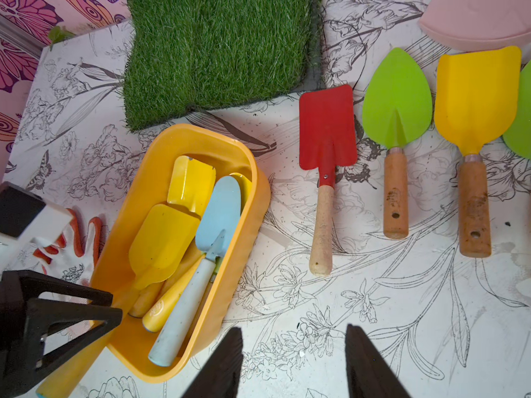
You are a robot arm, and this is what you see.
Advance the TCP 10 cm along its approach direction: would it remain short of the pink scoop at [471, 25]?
Yes
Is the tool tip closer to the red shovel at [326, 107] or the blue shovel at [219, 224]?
blue shovel
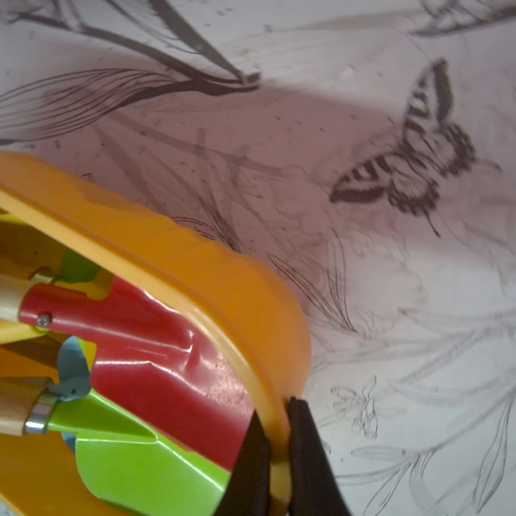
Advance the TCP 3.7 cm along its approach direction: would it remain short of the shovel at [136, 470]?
No
